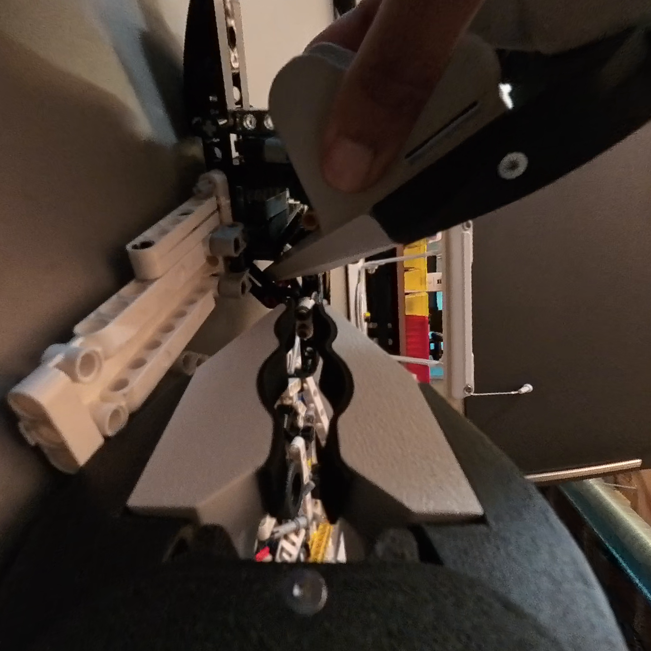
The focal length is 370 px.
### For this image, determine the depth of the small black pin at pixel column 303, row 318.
About 0.142 m.

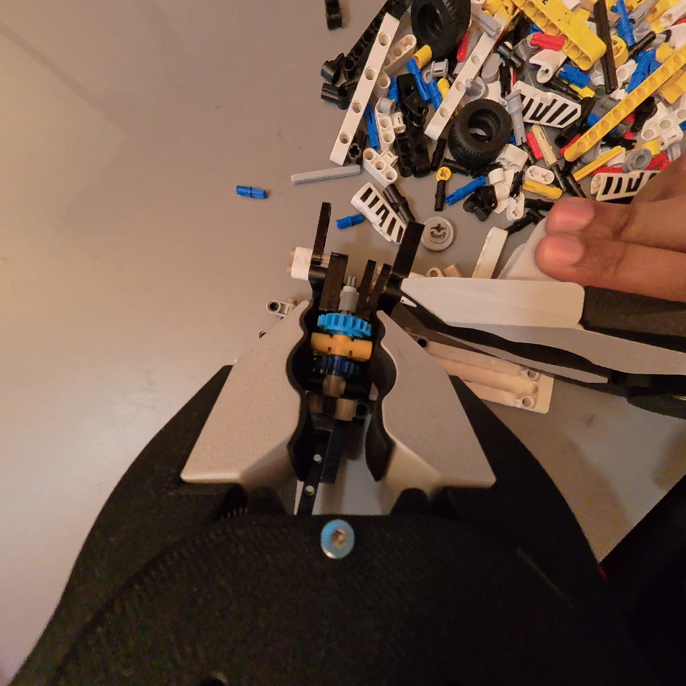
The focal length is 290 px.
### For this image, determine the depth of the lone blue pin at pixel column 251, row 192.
About 0.162 m.

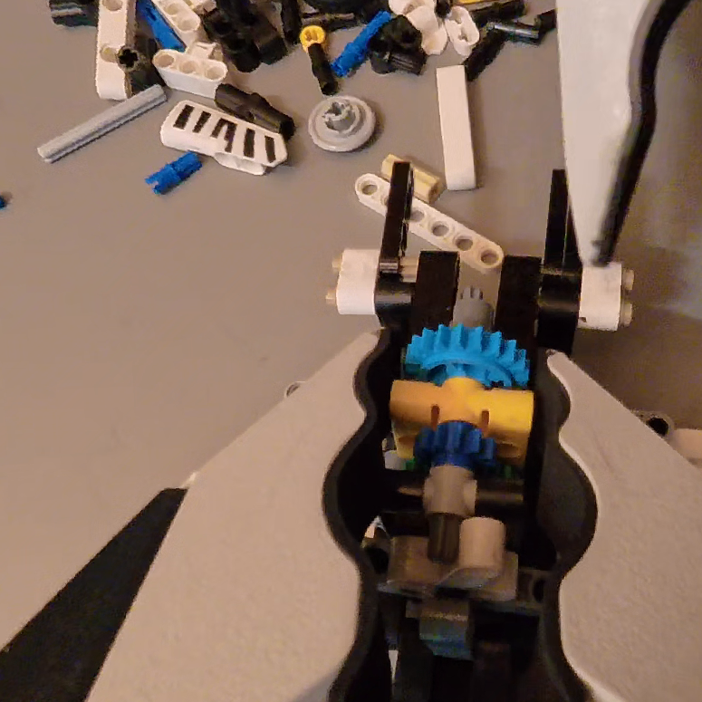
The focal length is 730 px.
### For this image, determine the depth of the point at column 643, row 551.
About 0.080 m.

